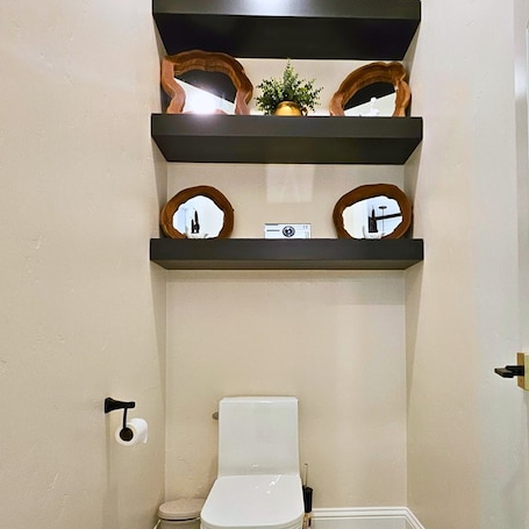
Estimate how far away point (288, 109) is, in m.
2.102
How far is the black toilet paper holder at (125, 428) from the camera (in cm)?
144.7
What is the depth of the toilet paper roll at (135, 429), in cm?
145.2
